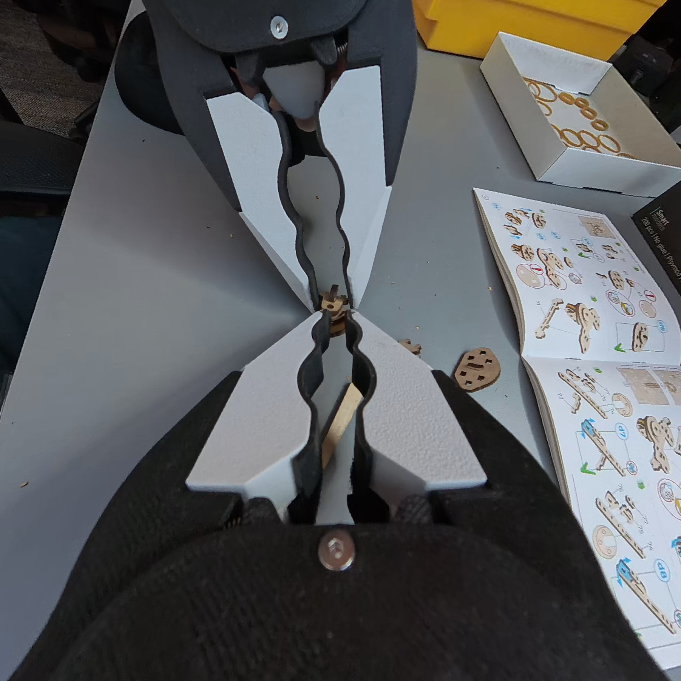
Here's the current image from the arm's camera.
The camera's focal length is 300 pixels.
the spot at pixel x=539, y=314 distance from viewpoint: 8 inches.
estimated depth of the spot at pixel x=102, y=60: 42 inches.
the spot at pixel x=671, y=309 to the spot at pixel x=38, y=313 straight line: 16 inches.
